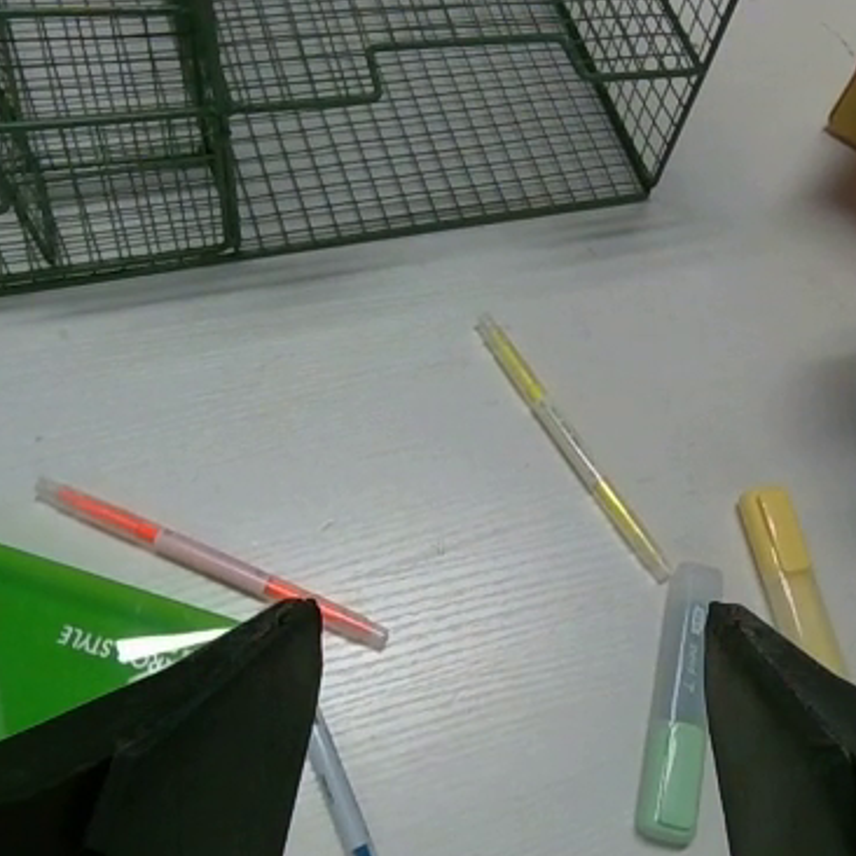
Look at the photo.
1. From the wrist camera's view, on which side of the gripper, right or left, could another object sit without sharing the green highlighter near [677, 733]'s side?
left
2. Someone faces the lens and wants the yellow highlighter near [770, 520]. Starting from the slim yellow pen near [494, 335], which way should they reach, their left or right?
left
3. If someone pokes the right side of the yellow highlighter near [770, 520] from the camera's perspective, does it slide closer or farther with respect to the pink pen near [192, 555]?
closer
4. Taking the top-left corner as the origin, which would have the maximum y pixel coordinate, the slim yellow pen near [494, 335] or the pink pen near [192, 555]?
the pink pen
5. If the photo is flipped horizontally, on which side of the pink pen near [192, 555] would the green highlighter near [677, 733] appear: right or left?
left
